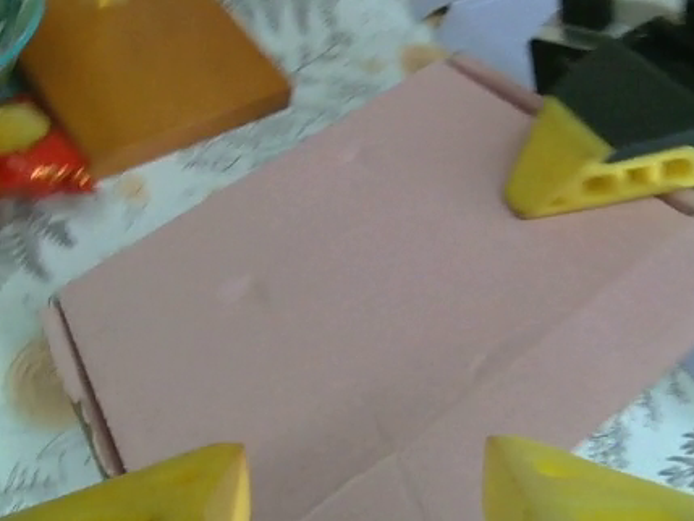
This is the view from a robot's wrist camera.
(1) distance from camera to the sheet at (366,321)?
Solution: 20.0 cm
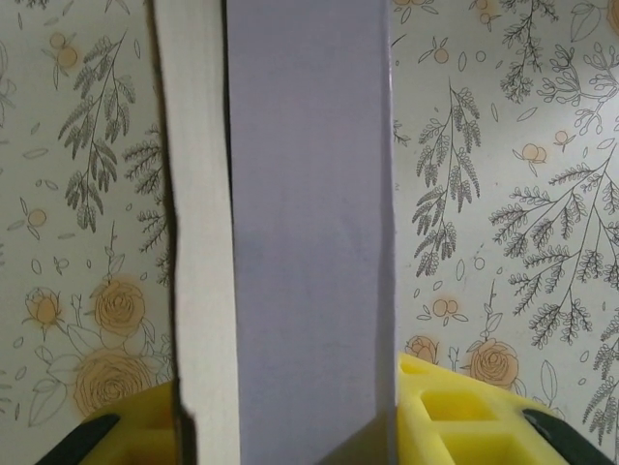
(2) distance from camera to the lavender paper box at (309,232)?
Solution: 5.8 cm
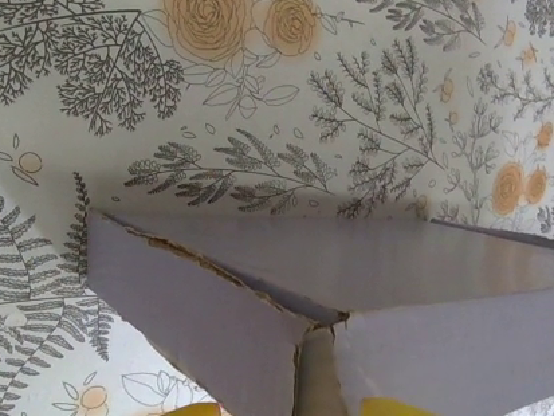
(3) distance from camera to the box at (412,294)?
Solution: 11.7 cm
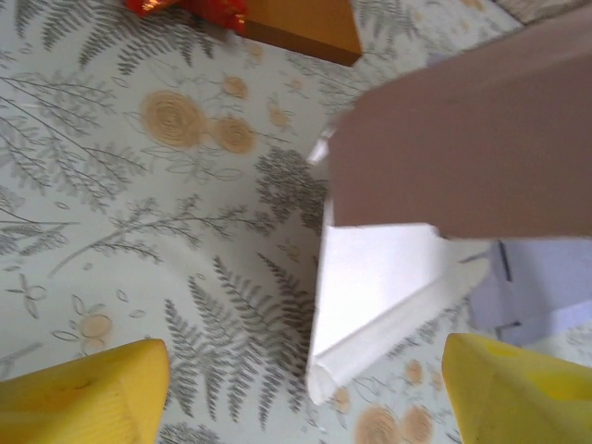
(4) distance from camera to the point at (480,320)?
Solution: 34.0 cm
